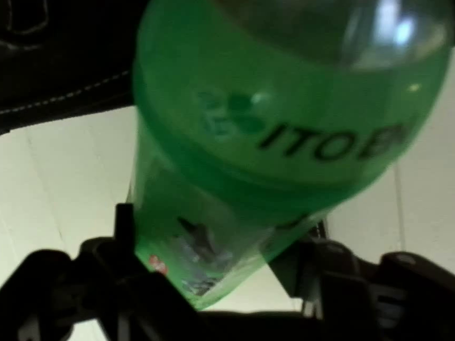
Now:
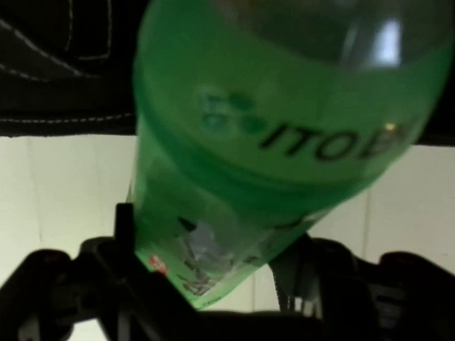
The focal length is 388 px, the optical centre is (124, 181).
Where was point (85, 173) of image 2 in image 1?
[90, 162]
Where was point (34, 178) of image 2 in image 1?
[42, 177]
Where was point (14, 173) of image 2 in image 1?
[22, 175]
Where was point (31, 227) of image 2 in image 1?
[49, 226]
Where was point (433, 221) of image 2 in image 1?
out of view
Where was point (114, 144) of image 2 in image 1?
[111, 126]
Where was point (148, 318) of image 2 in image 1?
on the gripper
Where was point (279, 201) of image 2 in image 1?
on the gripper
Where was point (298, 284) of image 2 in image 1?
on the gripper
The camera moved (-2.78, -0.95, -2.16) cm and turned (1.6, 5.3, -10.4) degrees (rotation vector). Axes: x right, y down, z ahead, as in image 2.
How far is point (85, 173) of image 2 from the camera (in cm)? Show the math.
In image 1: (90, 162)
Lens distortion: small
Corrected for the turn = (90, 162) rotated by (-1.6, -5.3, 10.4) degrees = (57, 163)
Disparity in x = 57 - 85 = -28 px
Pixels from centre = 57 - 124 = -67 px
Depth = (focal length * move right - pixels from centre * move ahead) / disparity = (388 * (-2.78) - (-67) * (-2.16)) / (-28) = (-1078.64 - 144.72) / (-28) = -1223.36 / (-28) = 43.7 cm
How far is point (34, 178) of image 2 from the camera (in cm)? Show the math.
In image 1: (42, 177)
Lens distortion: small
Corrected for the turn = (42, 177) rotated by (-1.6, -5.3, 10.4) degrees = (5, 169)
Disparity in x = 5 - 34 = -29 px
Pixels from centre = 5 - 124 = -119 px
Depth = (focal length * move right - pixels from centre * move ahead) / disparity = (388 * (-2.78) - (-119) * (-2.16)) / (-29) = (-1078.64 - 257.04) / (-29) = -1335.68 / (-29) = 46.1 cm
